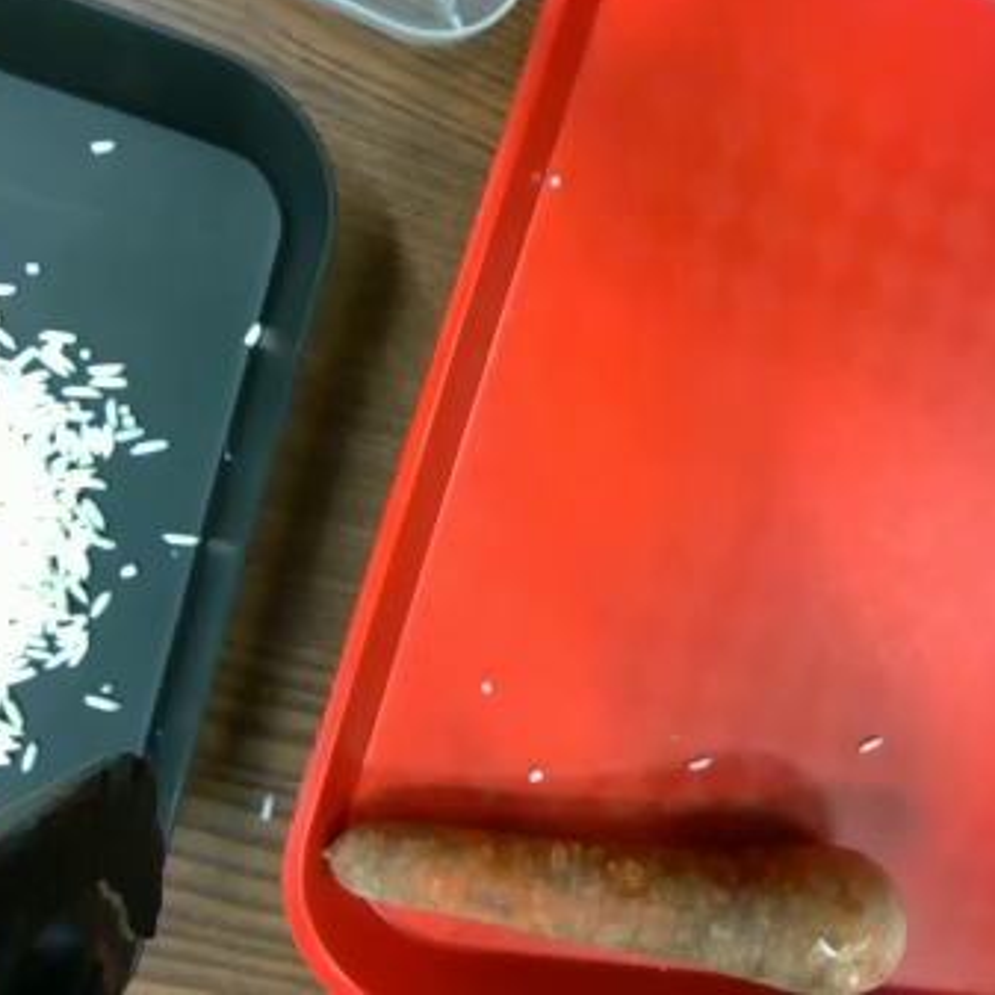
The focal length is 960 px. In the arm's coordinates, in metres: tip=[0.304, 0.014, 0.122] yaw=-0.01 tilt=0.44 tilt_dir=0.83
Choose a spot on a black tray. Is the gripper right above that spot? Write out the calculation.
Black tray: at (172, 228)
Going straight down, the gripper lands at: (446, 533)
Error right in the picture ~ -0.055 m
Error up in the picture ~ 0.066 m
Picture right, in the arm's axes = (cos(yaw), sin(yaw)) = (cos(-0.01), sin(-0.01)) = (1.000, -0.010)
Picture up, in the arm's axes = (-sin(yaw), cos(yaw)) = (0.010, 1.000)
Move = error right * picture right + error up * picture up = -0.055 * (1.000, -0.010) + 0.066 * (0.010, 1.000) = (-0.054, 0.067) m
New position = tip + move = (0.304, 0.014) + (-0.054, 0.067) = (0.250, 0.081) m
Distance to move = sqrt((-0.054)**2 + 0.067**2) = 0.086 m
Lined up (within 0.02 m)? 0.086 >= 0.02, so no
